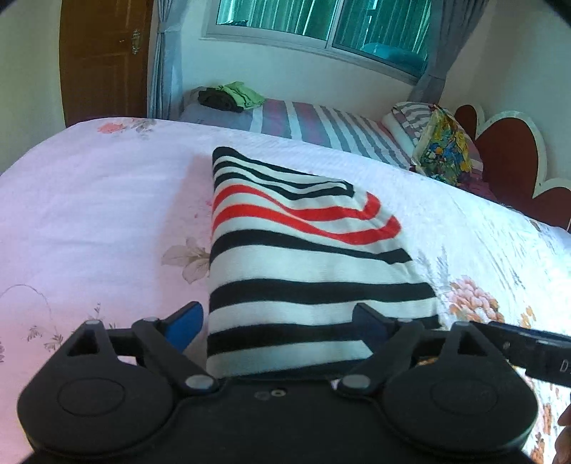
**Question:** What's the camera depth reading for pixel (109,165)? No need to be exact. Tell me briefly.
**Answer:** It's roughly 0.34 m from the lens.

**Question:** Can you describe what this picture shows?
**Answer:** A bedroom seen from behind a black gripper, with a folded striped cloth on a pale floral bedsheet and a window, curtains and pillows in the background.

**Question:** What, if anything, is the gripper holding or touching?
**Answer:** Possibly touching the striped cloth's near edge; it's hard to tell

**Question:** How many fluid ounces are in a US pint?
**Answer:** There are 16 US fluid ounces in a US pint.

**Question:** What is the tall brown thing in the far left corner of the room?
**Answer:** A wooden door

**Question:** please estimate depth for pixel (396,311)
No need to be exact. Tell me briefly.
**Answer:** It's about 0.20 m away.

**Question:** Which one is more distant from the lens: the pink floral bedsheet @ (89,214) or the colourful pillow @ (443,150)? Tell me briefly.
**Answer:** The colourful pillow is further.

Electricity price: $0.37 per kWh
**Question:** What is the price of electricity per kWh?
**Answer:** $0.37

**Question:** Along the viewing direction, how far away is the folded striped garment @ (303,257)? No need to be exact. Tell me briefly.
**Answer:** Estimated at 0.21 m.

